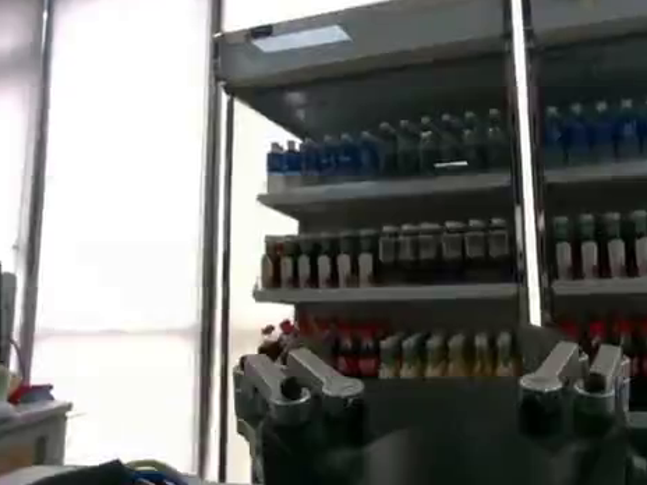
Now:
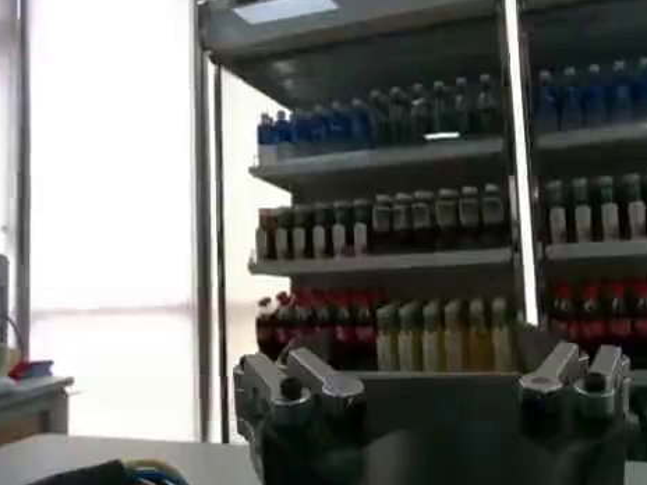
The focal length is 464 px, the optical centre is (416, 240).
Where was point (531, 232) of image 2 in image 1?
[538, 266]
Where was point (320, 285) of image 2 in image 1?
[323, 314]
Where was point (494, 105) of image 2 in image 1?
[502, 139]
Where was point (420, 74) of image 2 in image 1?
[429, 108]
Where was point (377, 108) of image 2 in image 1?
[385, 140]
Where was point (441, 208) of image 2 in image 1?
[447, 240]
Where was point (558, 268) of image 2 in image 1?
[564, 304]
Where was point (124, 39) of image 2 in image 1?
[143, 67]
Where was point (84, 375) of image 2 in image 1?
[85, 395]
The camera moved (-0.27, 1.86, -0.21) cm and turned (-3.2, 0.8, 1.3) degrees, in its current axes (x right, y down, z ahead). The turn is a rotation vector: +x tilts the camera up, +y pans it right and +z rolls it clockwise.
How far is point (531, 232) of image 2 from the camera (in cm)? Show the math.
In image 1: (538, 266)
Lens distortion: small
Corrected for the turn = (538, 266) rotated by (3.2, -0.8, -1.3) degrees = (531, 237)
Disparity in y = 237 - 232 = 5 px, too small to triangulate
Depth by eye: about 120.5 cm
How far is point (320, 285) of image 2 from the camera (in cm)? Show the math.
In image 1: (323, 314)
Lens distortion: small
Corrected for the turn = (323, 314) rotated by (3.2, -0.8, -1.3) degrees = (318, 290)
Disparity in y = 290 - 285 = 5 px, too small to triangulate
Depth by eye: about 186.1 cm
